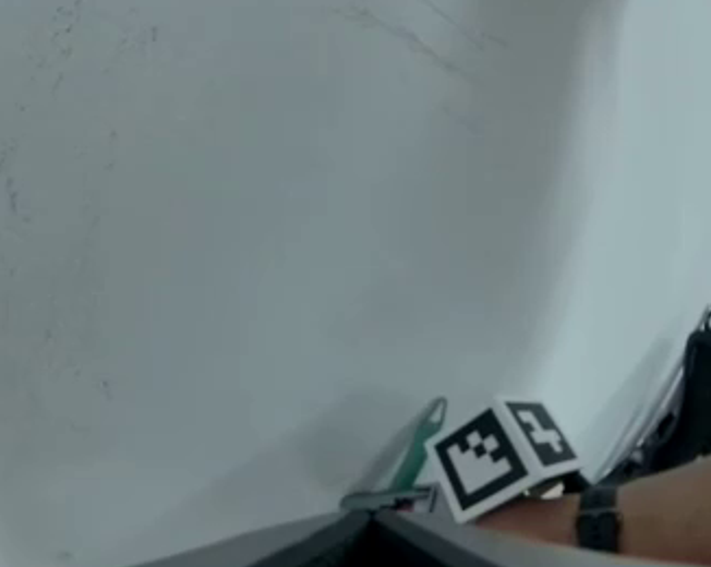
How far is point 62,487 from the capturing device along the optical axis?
0.148m

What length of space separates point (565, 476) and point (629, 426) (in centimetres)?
134.7

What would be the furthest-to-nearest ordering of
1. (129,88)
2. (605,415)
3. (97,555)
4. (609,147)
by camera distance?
(605,415), (609,147), (97,555), (129,88)

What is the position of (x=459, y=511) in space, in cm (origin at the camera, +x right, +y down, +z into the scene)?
(6.8, 14.4, 17.4)

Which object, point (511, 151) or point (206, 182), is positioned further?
point (511, 151)

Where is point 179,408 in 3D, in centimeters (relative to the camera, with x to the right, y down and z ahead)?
(-11.1, 7.5, 18.1)

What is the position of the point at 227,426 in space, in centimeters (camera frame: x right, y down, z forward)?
(-8.8, 9.5, 20.1)

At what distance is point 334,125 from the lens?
0.593 ft

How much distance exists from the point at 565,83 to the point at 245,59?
27.0 cm

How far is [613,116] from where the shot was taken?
0.994 ft

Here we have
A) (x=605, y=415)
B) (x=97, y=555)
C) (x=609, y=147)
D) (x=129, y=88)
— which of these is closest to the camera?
(x=129, y=88)

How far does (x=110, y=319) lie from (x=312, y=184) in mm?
131

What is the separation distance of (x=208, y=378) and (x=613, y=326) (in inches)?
24.18

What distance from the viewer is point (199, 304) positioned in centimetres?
17.2

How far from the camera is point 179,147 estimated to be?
147mm

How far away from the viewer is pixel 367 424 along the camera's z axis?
0.866 ft

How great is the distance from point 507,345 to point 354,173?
24.6 cm

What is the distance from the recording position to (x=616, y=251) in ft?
1.293

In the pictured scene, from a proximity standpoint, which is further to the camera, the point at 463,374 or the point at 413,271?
the point at 463,374

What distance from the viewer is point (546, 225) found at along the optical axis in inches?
11.70

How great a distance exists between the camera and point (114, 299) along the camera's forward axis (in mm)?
149

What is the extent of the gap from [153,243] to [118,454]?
0.456 feet

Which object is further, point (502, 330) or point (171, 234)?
point (502, 330)
